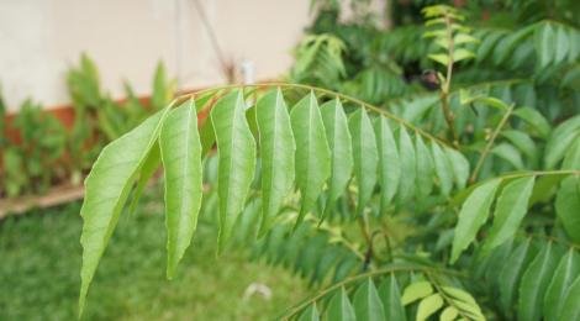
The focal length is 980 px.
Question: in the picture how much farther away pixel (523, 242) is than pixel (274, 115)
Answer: 0.058 metres.

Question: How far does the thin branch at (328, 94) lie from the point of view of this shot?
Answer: 0.271 metres.

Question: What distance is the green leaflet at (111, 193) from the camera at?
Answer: 0.219 metres.

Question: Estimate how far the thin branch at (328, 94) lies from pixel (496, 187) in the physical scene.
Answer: 0.054 metres.

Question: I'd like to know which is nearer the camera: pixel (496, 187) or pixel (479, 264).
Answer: Pixel (496, 187).

